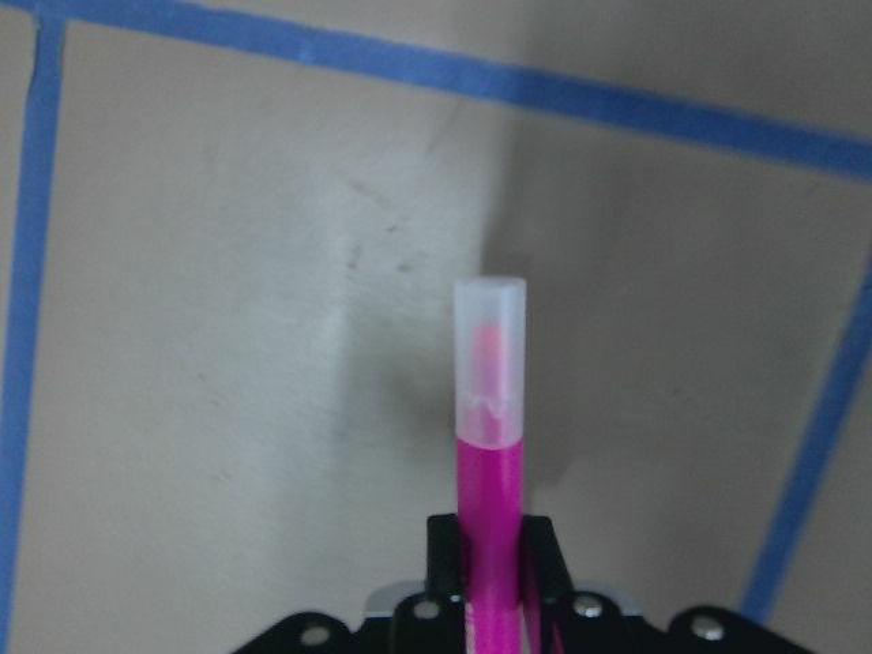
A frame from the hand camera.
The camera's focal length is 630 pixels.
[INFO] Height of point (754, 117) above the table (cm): 0.0
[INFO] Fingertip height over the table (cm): 2.6
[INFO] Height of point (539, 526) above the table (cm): 3.5
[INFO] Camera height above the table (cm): 17.1
